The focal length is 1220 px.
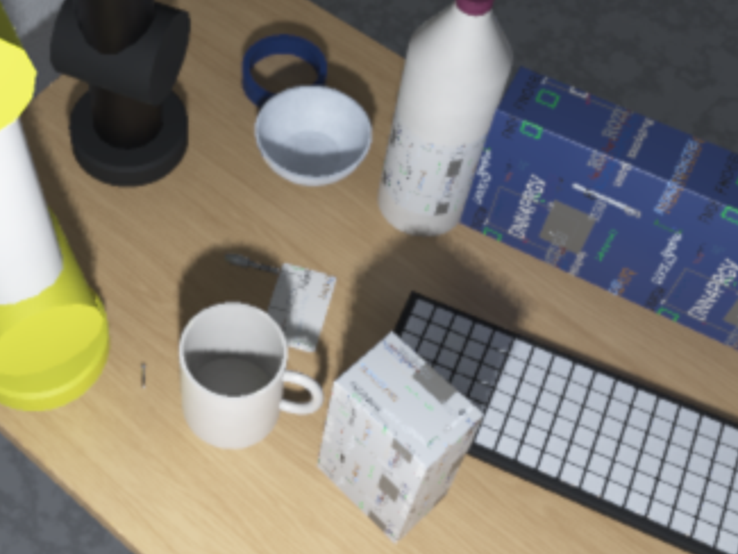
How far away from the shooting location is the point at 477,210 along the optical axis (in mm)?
1232

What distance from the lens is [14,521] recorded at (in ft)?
6.004

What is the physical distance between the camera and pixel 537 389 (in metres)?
1.164

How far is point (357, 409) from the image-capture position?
965mm

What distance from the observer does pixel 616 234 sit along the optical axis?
3.834ft

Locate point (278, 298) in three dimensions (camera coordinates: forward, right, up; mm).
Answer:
(1197, -88, -21)

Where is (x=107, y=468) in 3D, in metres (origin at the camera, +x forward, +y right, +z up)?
(1.092, -0.233, -0.173)

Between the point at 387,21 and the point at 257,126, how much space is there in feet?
4.006

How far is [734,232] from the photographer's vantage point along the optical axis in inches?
43.20

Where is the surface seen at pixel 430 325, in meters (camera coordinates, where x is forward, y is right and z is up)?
(1.184, 0.055, -0.045)

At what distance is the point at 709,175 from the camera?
1.090 meters

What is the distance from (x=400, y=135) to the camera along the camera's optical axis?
1.141 m

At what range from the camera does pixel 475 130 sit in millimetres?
1108
